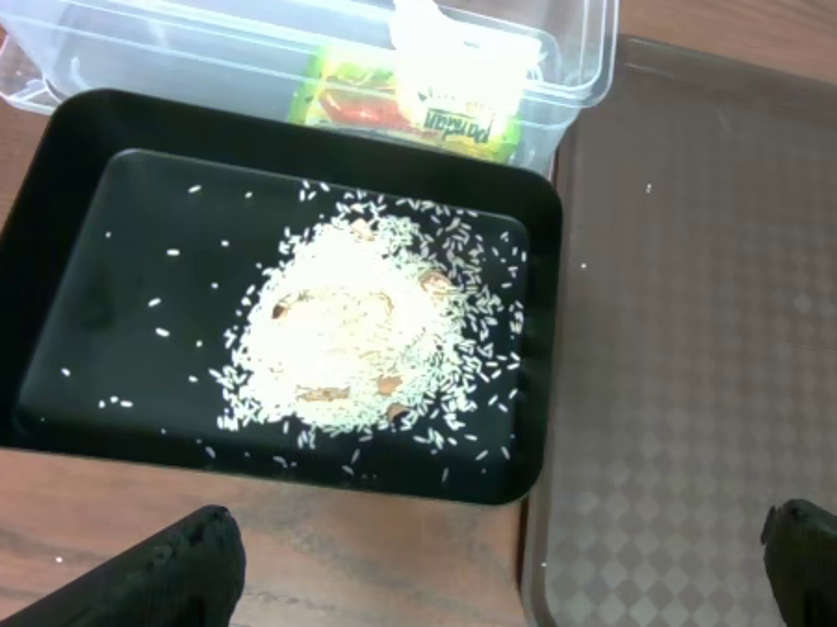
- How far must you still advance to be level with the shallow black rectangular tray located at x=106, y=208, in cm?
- roughly 25.4 cm
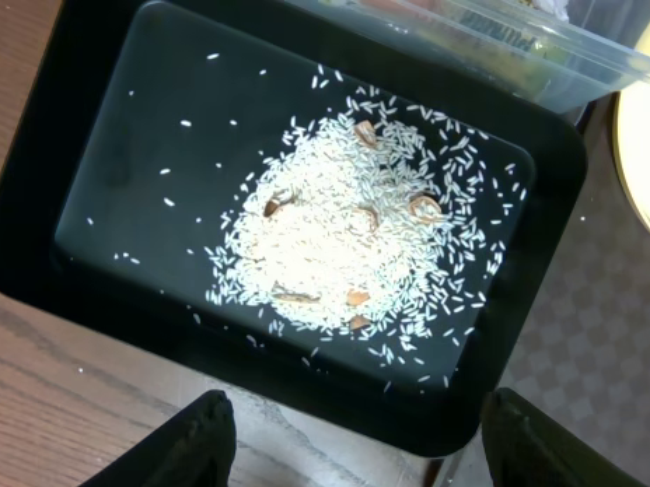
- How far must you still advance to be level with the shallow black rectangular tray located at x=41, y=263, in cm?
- roughly 15.8 cm
